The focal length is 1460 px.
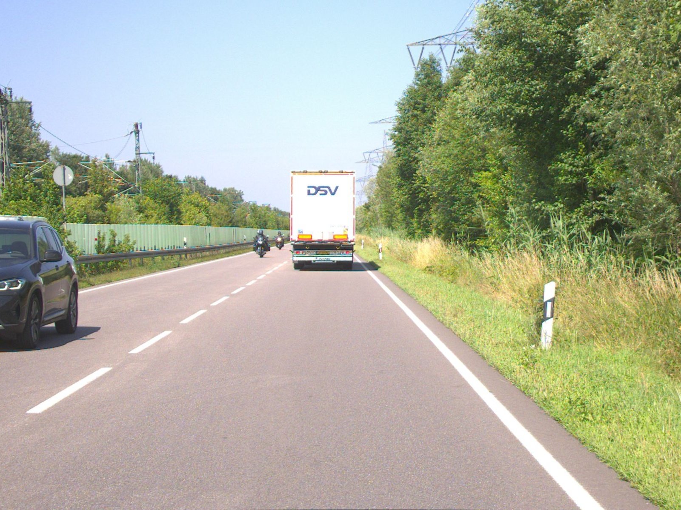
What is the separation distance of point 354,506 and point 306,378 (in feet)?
22.3

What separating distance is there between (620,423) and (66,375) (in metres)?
6.73

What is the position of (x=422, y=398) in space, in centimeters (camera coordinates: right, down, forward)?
(74, 130, 1325)

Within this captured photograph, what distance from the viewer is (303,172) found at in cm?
5618

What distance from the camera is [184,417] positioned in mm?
11828

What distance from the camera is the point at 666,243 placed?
92.7 ft

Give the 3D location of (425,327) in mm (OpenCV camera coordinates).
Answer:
(1350, 1139, 23070)

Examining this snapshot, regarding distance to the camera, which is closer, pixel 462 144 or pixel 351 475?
pixel 351 475

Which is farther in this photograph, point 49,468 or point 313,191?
point 313,191

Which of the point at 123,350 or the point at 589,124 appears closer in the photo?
the point at 123,350

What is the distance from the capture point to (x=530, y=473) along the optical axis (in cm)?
919

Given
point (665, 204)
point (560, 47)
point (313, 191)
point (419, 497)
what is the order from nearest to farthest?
point (419, 497) → point (665, 204) → point (560, 47) → point (313, 191)

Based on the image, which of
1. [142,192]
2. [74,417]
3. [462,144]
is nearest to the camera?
[74,417]

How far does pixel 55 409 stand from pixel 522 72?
78.0ft

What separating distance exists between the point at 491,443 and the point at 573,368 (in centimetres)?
387

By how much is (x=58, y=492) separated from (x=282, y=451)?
1965mm

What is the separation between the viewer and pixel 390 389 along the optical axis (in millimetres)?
14012

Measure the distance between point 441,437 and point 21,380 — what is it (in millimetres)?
5545

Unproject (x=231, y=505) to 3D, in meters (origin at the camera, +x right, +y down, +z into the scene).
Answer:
(-0.61, 1.40, 8.20)

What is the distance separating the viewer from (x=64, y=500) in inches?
329

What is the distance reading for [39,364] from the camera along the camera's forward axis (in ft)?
54.0

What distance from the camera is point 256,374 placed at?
15.4m

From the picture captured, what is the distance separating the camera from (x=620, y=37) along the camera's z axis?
32410 millimetres
